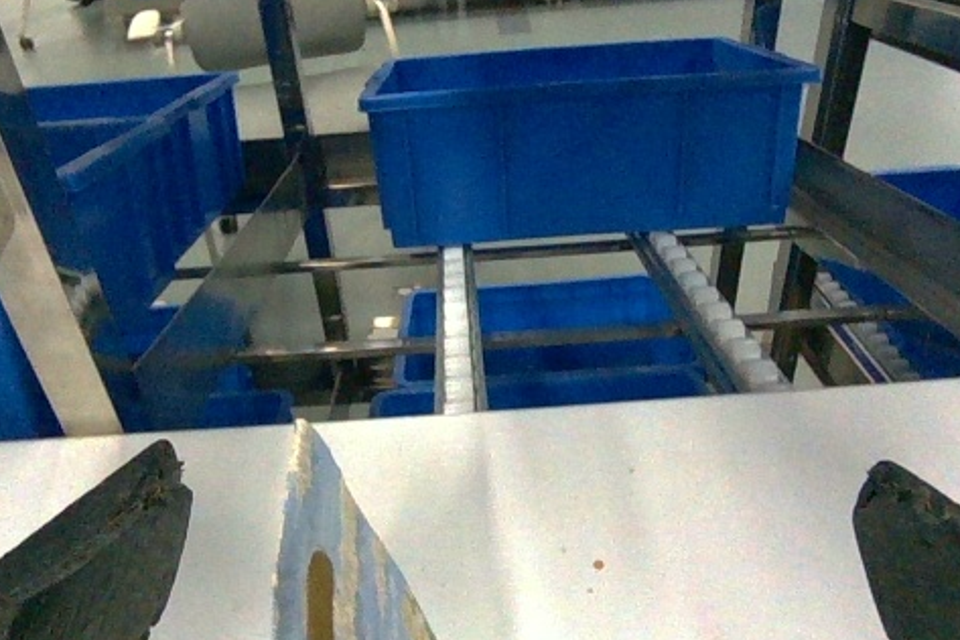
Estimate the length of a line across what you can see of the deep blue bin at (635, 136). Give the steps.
True size ≈ 44.1 cm
Edges: (373, 154), (795, 126)
Size in the image = sqrt((795 - 373)^2 + (154 - 126)^2) = 423 px
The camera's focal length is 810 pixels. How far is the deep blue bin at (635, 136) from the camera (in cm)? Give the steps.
Depth = focal length * true size / size in the image = 810 * 44.1 / 423 = 84.4 cm
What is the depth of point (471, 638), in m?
0.366
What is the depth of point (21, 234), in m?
0.419
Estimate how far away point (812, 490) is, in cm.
41.9
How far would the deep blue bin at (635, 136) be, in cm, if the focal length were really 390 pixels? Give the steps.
Depth = focal length * true size / size in the image = 390 * 44.1 / 423 = 40.7 cm
